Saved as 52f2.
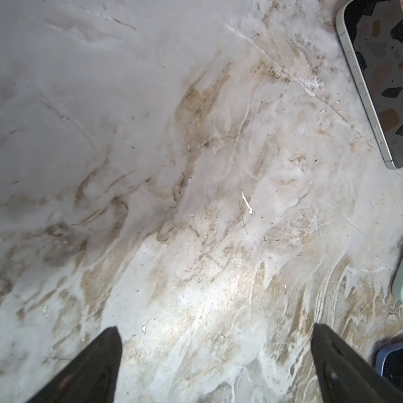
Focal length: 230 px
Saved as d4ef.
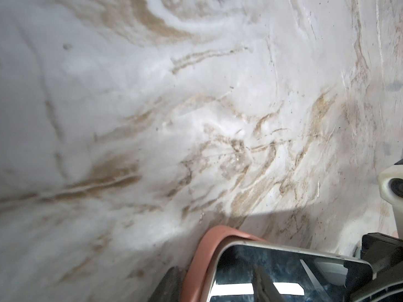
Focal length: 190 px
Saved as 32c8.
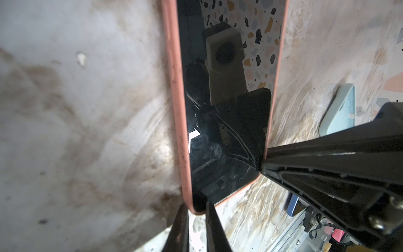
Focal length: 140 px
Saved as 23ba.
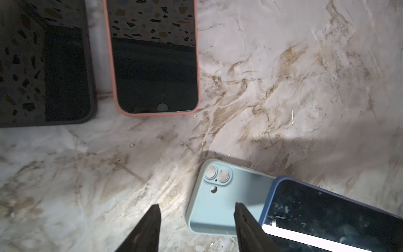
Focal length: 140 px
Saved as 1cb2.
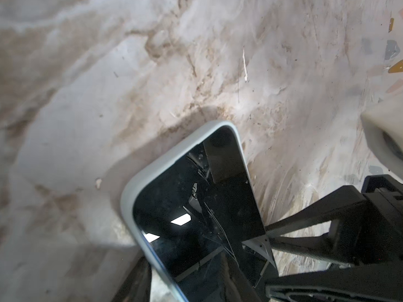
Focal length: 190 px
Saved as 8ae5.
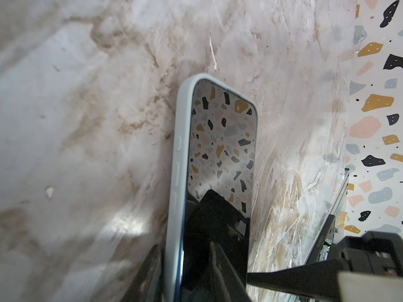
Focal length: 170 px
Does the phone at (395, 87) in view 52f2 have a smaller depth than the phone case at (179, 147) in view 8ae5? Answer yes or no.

No.

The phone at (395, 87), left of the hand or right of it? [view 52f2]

Right.

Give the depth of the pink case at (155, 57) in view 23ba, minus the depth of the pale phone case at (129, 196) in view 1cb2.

3.8 centimeters.

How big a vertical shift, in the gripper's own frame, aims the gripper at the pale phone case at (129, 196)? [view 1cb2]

3.8 centimeters up.

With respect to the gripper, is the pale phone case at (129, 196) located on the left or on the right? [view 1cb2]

Left.

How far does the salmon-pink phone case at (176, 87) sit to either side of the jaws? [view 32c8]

0.9 centimeters left.

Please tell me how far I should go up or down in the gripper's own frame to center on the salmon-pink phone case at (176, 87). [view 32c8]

7.6 centimeters up.

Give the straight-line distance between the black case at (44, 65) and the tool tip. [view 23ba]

14.0 centimeters.

